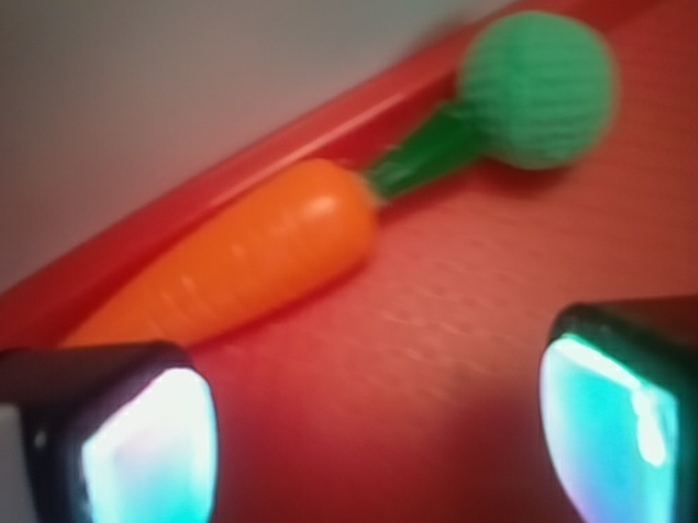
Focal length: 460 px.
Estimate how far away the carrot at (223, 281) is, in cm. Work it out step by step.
Actual span ≈ 2.2 cm
Opposite edges: (195, 232), (247, 322)
Span in pixels = √((247 − 195)² + (322 − 232)²) = 104 px
Depth = focal length × actual span ÷ span in pixels = 460 × 2.2 ÷ 104 = 9.7 cm
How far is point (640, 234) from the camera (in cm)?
11.0
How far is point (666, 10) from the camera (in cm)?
13.6
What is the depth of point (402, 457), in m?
0.091
